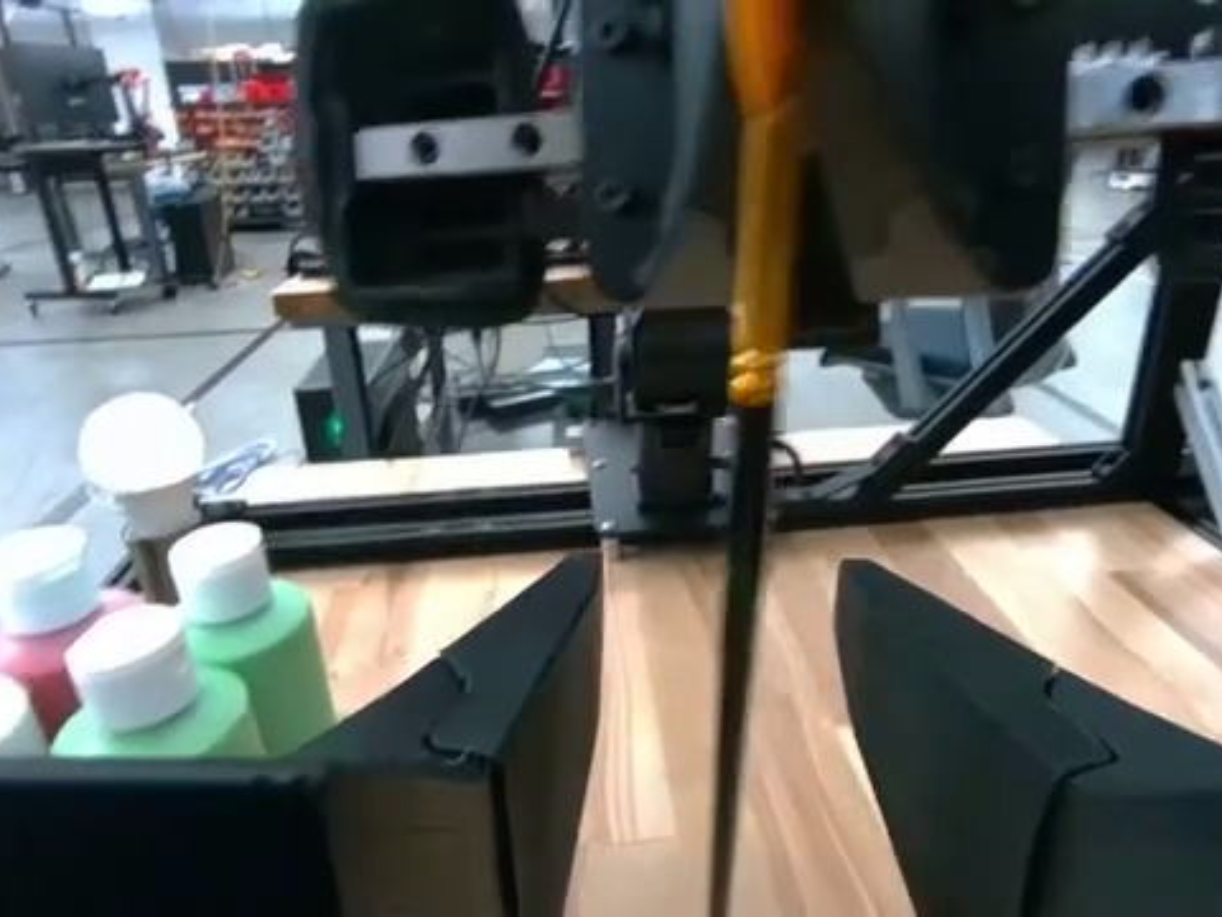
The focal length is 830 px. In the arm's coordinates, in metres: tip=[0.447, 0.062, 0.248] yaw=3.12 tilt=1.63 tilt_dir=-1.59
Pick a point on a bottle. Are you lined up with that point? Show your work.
Bottle: at (250, 620)
Spot straight below the gripper: (725, 609)
Gap right in the picture ≈ -0.146 m
Gap up in the picture ≈ 0.141 m
Picture right, in the arm's axes = (cos(yaw), sin(yaw)) = (cos(3.12), sin(3.12)) = (-1.000, 0.022)
Picture up, in the arm's axes = (-sin(yaw), cos(yaw)) = (-0.022, -1.000)
Move = gap right * picture right + gap up * picture up = -0.146 * (-1.000, 0.022) + 0.141 * (-0.022, -1.000) = (0.143, -0.144) m
Goal = tip + move = (0.447, 0.062) + (0.143, -0.144) = (0.590, -0.082) m
Length of the move = sqrt(0.143^2 + (-0.144)^2) = 0.203 m
Lined up (within 0.02 m)? 0.203 >= 0.02, so no
